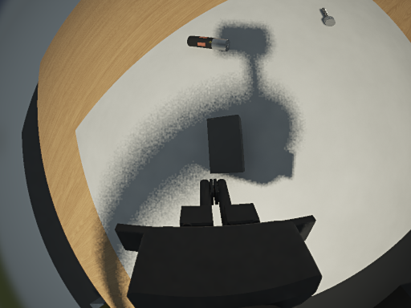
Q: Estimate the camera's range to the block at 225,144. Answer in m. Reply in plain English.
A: The block at 225,144 is at a depth of 0.151m.
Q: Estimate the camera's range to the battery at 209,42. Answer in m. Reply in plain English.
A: The battery at 209,42 is at a depth of 0.162m.
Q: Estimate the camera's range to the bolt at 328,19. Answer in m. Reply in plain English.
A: The bolt at 328,19 is at a depth of 0.115m.
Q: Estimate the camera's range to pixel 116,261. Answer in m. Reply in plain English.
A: Pixel 116,261 is at a depth of 0.223m.
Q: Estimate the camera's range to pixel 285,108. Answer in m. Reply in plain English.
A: Pixel 285,108 is at a depth of 0.148m.
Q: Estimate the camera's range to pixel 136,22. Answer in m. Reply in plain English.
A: Pixel 136,22 is at a depth of 0.225m.
